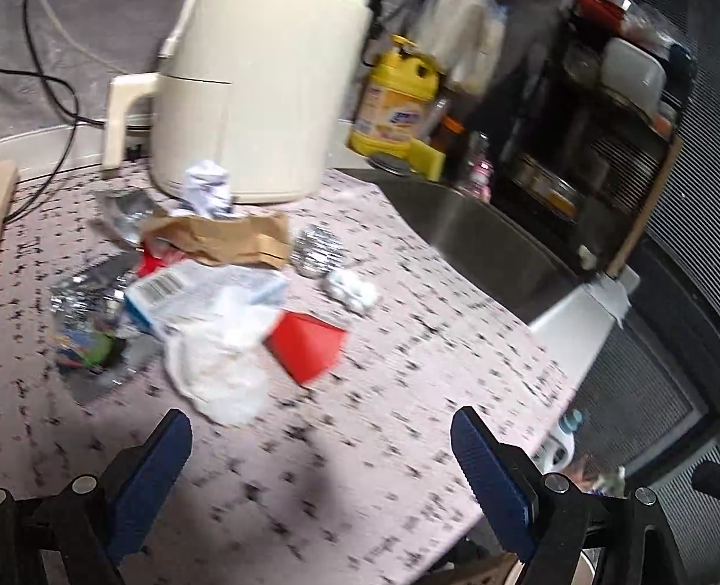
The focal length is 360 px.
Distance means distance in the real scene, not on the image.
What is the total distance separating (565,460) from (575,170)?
2.437 feet

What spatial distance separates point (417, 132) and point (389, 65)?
0.161 metres

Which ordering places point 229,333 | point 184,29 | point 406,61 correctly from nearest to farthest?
1. point 229,333
2. point 184,29
3. point 406,61

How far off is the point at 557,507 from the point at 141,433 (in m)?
0.188

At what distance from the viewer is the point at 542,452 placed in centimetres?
79.9

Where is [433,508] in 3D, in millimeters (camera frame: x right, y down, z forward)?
(46, 124, 176)

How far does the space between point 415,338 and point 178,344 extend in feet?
0.602

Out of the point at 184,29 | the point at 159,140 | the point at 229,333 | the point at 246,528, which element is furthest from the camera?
the point at 159,140

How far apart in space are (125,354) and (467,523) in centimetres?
22.2

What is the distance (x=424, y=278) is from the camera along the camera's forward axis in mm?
351

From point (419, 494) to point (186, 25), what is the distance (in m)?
0.395

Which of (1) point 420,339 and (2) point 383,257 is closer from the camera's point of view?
(1) point 420,339

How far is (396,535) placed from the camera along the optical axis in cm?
15.7

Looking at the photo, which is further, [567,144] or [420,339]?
[567,144]

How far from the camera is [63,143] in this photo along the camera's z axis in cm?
32.0

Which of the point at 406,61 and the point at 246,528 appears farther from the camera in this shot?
the point at 406,61

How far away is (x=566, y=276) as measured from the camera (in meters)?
0.543

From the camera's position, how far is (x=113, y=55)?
0.995 ft

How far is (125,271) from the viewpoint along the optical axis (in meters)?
0.213

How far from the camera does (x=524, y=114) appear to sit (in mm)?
668

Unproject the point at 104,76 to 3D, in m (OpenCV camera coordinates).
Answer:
(-0.326, -0.300, 0.314)

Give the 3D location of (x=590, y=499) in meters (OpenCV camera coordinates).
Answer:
(0.058, 0.048, 0.062)

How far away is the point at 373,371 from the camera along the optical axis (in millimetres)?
244
